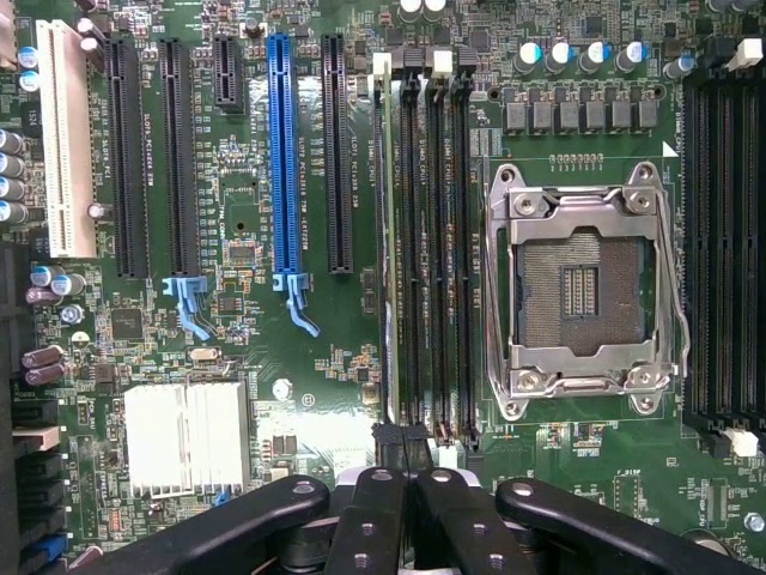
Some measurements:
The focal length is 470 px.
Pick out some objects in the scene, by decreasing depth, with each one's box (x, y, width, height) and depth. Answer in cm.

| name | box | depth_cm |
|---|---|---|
| green motherboard | [0, 0, 766, 568] | 18.1 |
| silver heatsink | [124, 382, 126, 116] | 18.1 |

